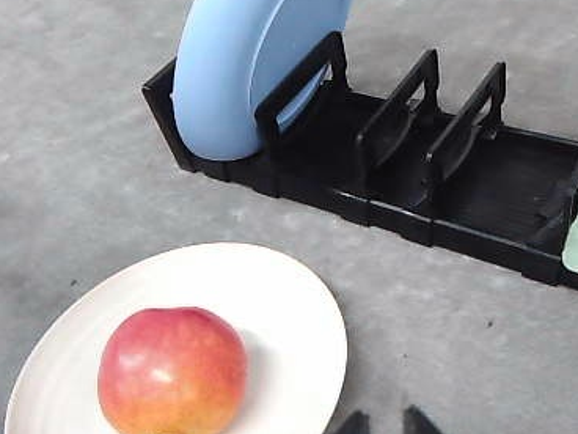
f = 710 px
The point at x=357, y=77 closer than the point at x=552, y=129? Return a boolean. false
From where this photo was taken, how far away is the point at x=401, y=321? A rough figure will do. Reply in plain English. From where the picture was taken, the point at x=401, y=321 is about 0.44 metres away.
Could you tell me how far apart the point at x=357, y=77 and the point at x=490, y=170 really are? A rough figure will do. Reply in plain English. The Euclidean distance from the point at x=357, y=77 to the point at x=490, y=170 measures 0.18 metres.
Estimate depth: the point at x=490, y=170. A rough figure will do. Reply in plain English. The camera's distance to the point at x=490, y=170 comes out to 0.50 metres.
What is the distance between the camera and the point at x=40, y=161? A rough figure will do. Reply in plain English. Judging by eye, the point at x=40, y=161 is 0.65 metres from the camera.
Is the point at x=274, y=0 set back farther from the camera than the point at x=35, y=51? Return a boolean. false
